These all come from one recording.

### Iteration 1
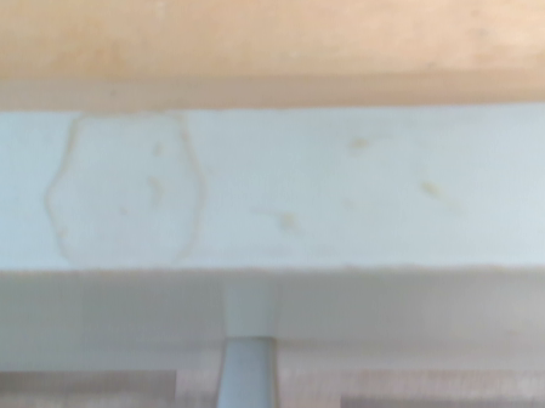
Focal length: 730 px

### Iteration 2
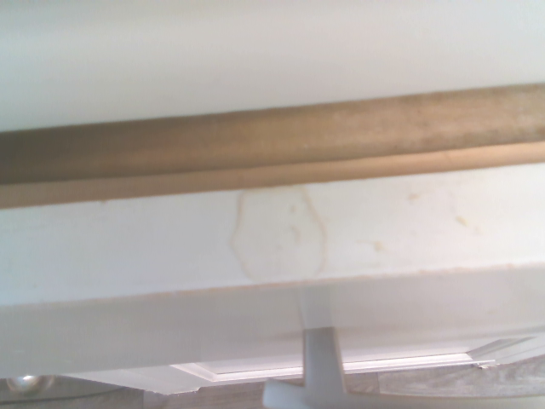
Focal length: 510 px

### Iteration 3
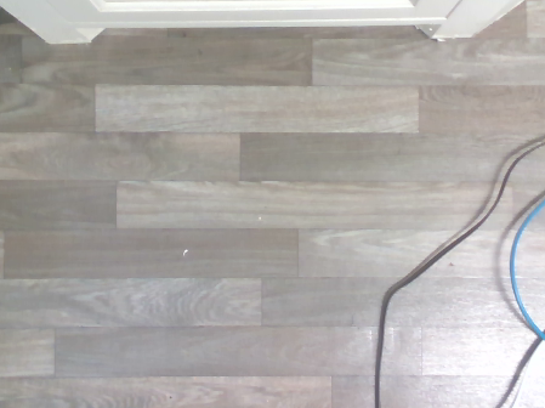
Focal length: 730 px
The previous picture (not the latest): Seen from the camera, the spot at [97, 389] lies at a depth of 866 mm.
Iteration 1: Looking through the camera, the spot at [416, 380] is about 898 mm away.
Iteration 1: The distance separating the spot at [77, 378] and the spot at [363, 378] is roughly 348 mm.
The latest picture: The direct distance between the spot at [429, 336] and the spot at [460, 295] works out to 71 mm.
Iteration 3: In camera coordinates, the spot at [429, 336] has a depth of 1029 mm.
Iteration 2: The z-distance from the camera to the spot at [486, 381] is 905 mm.
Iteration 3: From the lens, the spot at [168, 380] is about 1024 mm away.
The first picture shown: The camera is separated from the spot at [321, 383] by 904 mm.
